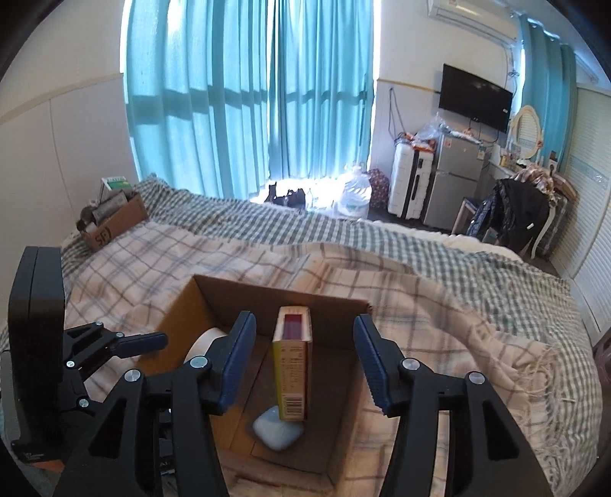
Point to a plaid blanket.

column 439, row 317

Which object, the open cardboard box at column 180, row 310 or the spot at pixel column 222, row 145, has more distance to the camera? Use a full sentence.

Given the open cardboard box at column 180, row 310 and the spot at pixel column 222, row 145, the farther one from the lens is the spot at pixel column 222, row 145.

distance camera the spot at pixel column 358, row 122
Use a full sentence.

Along the camera's viewing axis, the spot at pixel column 358, row 122 is 1911 mm out.

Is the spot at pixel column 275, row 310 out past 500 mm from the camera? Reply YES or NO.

NO

